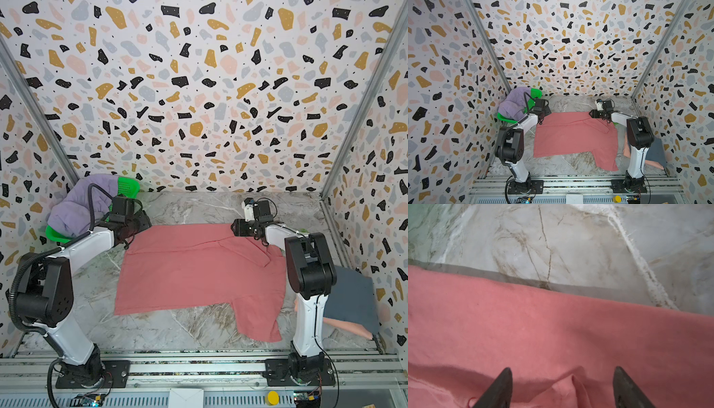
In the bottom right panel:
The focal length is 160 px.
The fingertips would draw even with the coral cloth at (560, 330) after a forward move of 48 millimeters.
